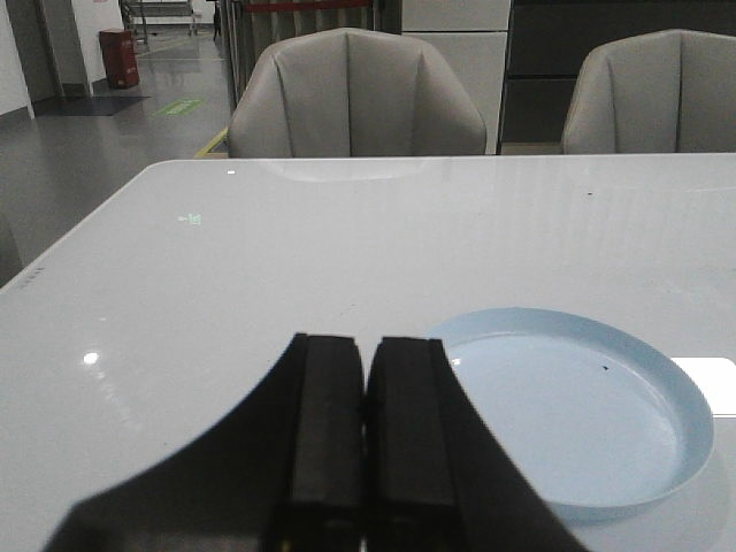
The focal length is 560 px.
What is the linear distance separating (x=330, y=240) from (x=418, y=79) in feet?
2.004

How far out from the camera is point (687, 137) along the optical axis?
1056 millimetres

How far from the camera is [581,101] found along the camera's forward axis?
100.9cm

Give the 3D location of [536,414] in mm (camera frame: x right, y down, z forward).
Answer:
(108, 106, 365)

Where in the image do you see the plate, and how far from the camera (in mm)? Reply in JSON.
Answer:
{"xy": [575, 407], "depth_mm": 371}

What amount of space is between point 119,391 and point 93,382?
25 millimetres

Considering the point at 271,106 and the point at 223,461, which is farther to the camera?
the point at 271,106

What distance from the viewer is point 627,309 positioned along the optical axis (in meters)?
0.478

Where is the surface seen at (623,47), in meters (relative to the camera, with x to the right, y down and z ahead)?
(0.474, -0.377, 1.058)

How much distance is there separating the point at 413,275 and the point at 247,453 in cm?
46.9

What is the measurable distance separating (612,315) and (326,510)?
17.78 inches

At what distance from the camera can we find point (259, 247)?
0.609 m

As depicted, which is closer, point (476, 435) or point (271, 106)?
point (476, 435)

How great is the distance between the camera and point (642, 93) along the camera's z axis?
103.4cm

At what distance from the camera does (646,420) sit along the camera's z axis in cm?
35.8

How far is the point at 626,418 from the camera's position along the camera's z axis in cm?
36.1

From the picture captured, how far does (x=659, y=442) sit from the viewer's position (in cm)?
34.2

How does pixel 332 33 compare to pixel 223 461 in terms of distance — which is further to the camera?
pixel 332 33
